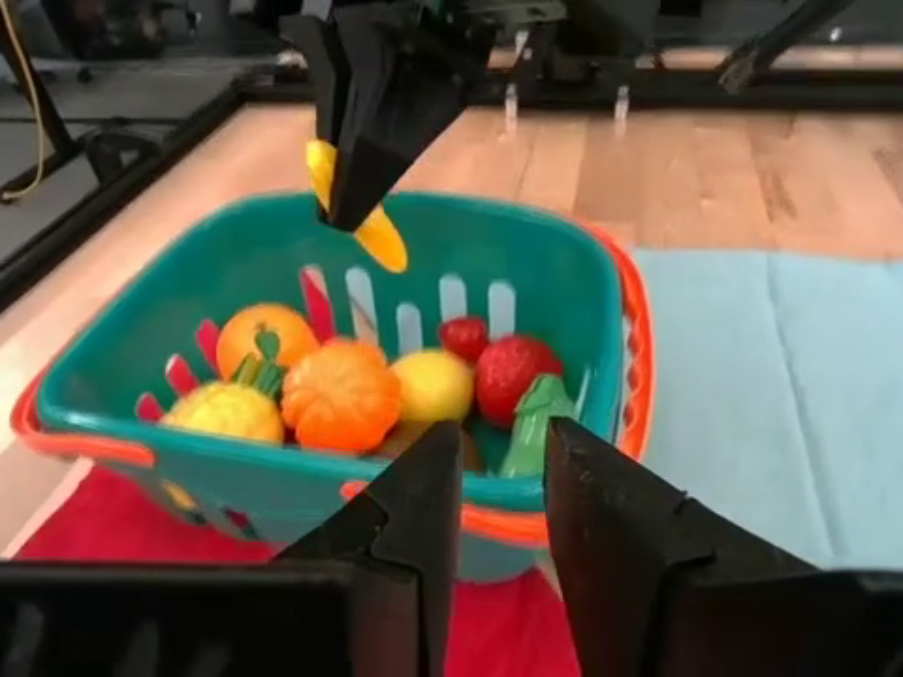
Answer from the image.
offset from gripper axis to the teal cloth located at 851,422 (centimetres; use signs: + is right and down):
[19.0, 8.4]
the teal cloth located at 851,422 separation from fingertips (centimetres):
27.2
